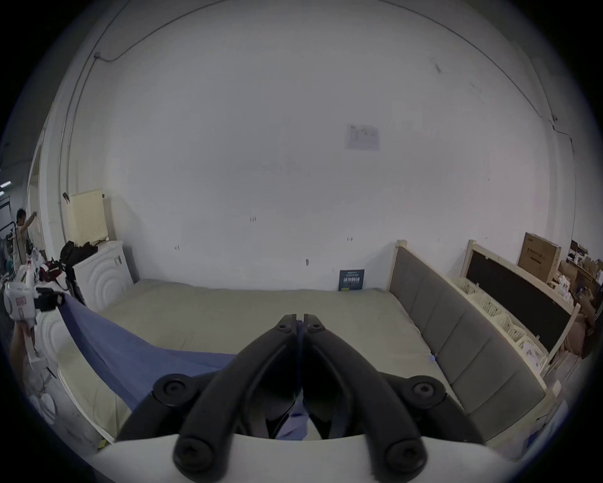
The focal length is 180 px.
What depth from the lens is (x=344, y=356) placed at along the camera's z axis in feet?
0.213

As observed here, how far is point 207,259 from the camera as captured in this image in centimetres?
114.9

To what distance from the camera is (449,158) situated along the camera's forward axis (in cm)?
92.6

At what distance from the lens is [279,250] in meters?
1.134

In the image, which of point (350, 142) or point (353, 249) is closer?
point (350, 142)

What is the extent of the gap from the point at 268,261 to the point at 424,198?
1.158 metres

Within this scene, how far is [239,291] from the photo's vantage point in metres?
1.131

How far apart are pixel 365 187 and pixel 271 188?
0.572m

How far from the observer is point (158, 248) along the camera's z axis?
113.1cm

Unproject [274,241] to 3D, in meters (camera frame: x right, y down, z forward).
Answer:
(-0.171, -0.004, 1.116)

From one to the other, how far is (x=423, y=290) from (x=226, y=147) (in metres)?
1.352

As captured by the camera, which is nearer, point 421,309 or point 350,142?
point 421,309

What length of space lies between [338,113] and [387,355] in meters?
1.292

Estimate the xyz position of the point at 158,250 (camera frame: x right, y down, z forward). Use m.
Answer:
(-1.153, 0.069, 1.135)

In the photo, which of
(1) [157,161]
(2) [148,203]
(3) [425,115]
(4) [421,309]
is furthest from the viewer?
(2) [148,203]

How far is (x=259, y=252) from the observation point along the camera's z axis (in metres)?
1.134

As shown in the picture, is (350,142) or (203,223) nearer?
(350,142)

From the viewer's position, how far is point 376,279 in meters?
1.197

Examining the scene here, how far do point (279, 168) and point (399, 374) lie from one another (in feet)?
3.886

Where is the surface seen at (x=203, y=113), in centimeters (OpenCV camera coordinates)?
(-64.0, -83.7, 85.1)

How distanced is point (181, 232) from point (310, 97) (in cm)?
124.1

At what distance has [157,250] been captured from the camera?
3.729 feet

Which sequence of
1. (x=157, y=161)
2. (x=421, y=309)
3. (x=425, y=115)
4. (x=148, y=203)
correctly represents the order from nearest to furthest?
(x=421, y=309), (x=425, y=115), (x=157, y=161), (x=148, y=203)
